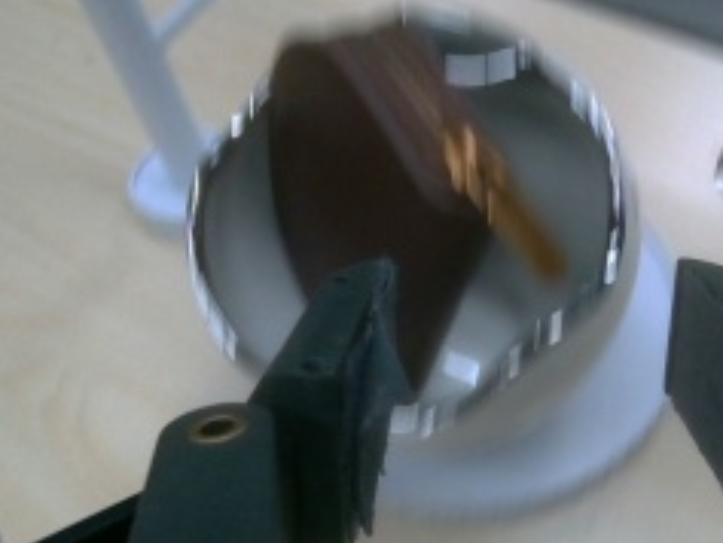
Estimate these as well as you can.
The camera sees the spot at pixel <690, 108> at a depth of 33.4 centimeters.
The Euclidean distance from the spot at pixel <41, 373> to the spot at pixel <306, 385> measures 24.8 centimeters.
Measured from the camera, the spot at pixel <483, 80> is 19.3 centimeters away.
